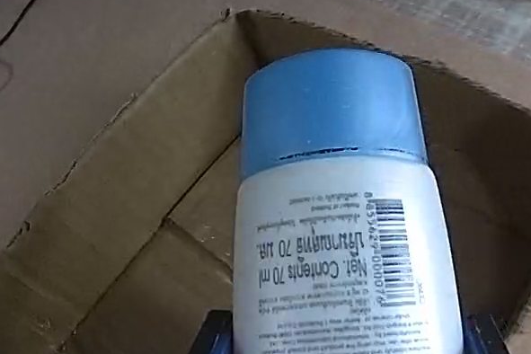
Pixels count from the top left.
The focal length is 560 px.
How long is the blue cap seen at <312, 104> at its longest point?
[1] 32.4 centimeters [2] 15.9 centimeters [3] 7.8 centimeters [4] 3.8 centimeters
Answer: [4]
